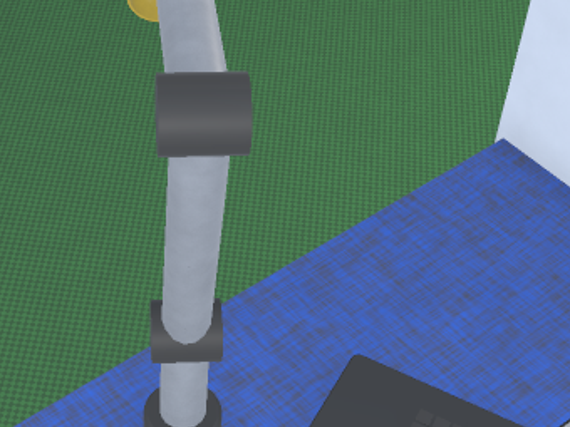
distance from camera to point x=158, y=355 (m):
1.26
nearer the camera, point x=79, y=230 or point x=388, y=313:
point x=388, y=313
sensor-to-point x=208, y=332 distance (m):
1.25
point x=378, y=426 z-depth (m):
1.41
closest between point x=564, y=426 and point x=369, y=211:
point x=564, y=426
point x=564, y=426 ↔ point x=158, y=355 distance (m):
0.43
